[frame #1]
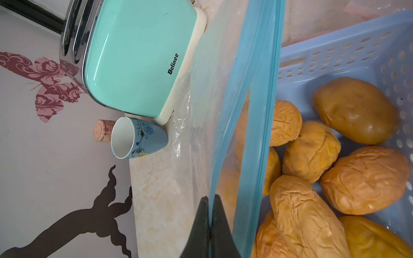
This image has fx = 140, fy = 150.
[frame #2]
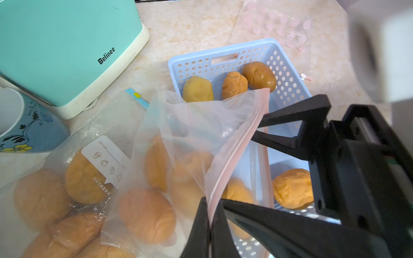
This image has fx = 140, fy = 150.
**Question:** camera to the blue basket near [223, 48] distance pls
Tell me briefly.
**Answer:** The depth is 30.6 cm.

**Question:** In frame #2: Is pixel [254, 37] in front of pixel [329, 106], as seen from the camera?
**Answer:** no

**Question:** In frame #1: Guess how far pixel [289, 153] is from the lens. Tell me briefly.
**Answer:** Looks like 20.2 cm.

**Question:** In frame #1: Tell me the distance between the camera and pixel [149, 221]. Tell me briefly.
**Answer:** Somewhere near 36.6 cm.

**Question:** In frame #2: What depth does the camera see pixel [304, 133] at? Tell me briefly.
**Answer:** Looks like 13.5 cm.

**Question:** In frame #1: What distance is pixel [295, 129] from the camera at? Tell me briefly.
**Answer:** Depth: 17.3 cm.

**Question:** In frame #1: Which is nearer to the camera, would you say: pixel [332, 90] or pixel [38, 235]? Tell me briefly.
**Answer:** Pixel [332, 90], I think.

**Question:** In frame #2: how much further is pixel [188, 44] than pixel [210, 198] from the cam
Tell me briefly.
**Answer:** Pixel [188, 44] is 32.2 cm farther back.

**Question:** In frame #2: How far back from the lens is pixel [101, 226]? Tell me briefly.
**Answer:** Its depth is about 21.0 cm.

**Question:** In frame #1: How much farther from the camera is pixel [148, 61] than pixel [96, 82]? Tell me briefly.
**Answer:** Estimated 4.5 cm.

